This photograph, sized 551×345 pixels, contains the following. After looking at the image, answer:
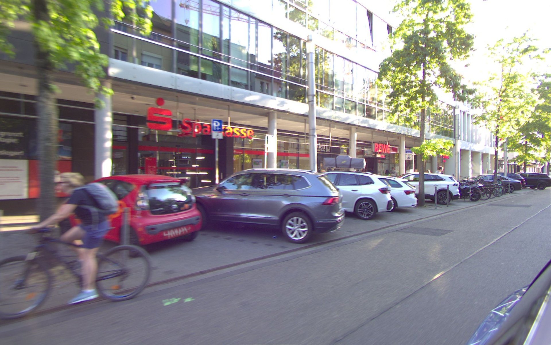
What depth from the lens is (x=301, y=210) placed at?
668 centimetres

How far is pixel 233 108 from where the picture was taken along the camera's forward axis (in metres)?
12.1

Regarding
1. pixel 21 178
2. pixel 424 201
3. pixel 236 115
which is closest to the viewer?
pixel 21 178

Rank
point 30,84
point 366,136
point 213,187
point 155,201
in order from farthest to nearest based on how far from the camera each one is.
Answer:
point 366,136 → point 30,84 → point 213,187 → point 155,201

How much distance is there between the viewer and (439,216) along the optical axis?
34.2 feet

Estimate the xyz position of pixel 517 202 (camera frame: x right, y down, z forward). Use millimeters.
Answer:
(12806, 1676, 14871)

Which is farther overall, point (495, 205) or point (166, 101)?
point (495, 205)

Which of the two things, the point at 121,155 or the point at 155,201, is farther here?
the point at 121,155

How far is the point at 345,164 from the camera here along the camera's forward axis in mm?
10326

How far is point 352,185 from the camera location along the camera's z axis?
10.1 m

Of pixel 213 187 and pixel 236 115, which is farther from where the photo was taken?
pixel 236 115

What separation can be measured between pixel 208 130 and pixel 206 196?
3544mm

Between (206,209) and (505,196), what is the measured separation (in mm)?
21223

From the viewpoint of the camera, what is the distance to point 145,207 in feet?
17.4

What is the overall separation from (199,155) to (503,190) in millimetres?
22914

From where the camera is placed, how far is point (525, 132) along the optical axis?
31214 millimetres

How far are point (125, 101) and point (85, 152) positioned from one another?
2.37m

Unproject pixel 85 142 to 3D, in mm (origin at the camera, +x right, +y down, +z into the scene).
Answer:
(-6906, -950, 10579)

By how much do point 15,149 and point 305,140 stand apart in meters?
15.0

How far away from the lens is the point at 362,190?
992cm

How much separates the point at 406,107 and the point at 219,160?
9.89 meters

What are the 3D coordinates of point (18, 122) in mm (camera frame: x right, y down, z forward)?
(-8319, -1474, 9368)

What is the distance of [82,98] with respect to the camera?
10046 mm
